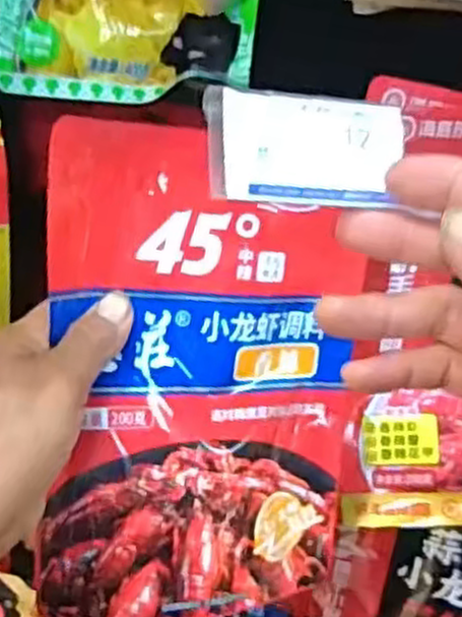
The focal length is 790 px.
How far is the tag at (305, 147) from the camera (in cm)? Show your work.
Endpoints: (207, 132), (404, 155)
Physical size ≈ 7.5 cm
Apparent size = √((404 − 207)² + (155 − 132)²) = 198 px
Distance = focal length × physical size ÷ apparent size = 790 × 7.5 ÷ 198 = 29.9 cm
